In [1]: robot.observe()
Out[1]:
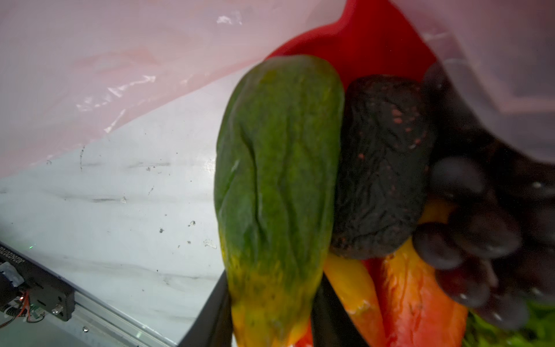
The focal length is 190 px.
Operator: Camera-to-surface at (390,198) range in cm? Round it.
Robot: ~8 centimetres
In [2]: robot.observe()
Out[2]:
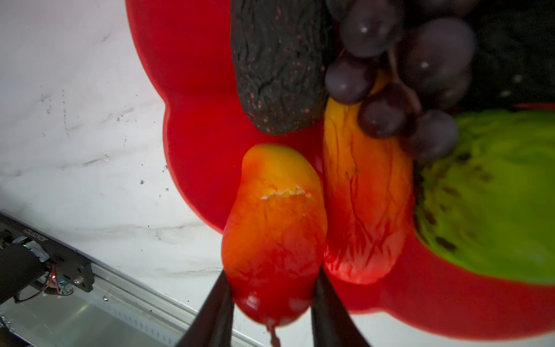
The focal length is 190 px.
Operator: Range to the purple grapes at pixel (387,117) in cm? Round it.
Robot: ~7 centimetres
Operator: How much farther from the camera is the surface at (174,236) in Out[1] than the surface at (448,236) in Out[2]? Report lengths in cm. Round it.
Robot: 11 centimetres
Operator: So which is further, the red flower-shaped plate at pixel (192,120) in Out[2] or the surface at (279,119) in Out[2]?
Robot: The red flower-shaped plate at pixel (192,120) in Out[2]
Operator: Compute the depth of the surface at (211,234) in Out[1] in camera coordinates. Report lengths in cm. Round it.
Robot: ~18 centimetres
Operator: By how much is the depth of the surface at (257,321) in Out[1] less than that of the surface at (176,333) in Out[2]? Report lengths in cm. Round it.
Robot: 23 centimetres
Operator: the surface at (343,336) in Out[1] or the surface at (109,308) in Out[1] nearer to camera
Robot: The surface at (343,336) in Out[1]
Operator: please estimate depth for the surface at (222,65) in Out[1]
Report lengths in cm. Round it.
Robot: ~13 centimetres
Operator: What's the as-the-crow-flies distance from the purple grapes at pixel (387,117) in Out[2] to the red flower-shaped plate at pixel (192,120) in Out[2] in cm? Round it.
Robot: ~10 centimetres
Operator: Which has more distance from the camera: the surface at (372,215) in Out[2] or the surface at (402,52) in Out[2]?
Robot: The surface at (372,215) in Out[2]
